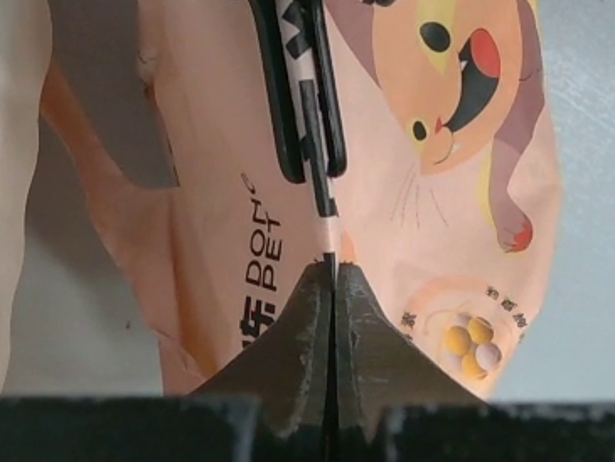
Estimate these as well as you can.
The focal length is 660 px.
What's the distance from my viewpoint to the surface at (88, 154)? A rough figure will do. I'd estimate 26 cm.
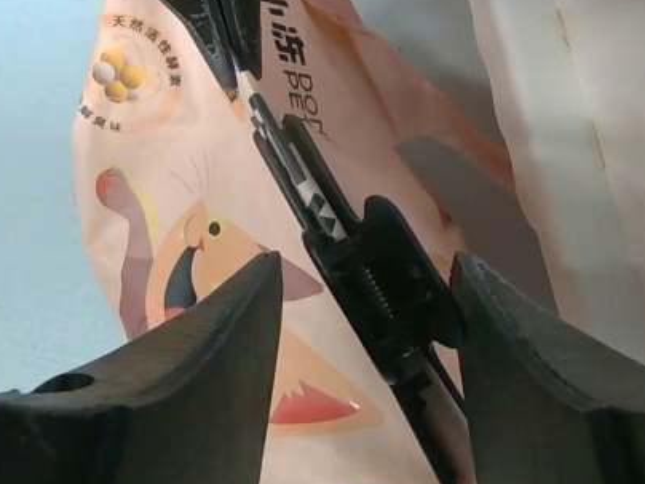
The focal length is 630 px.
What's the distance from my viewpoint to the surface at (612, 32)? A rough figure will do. I'd estimate 17 cm.
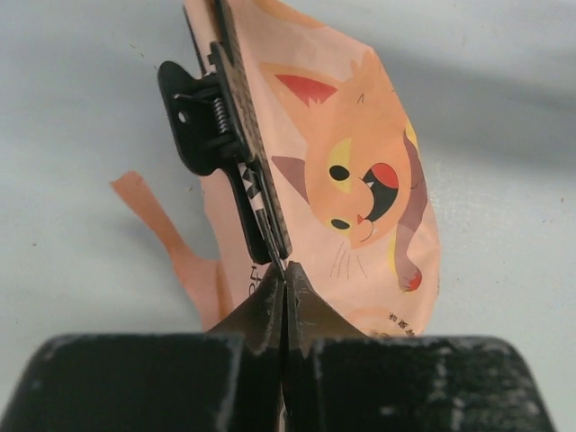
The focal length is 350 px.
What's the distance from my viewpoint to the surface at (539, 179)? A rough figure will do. I'd estimate 29 cm.
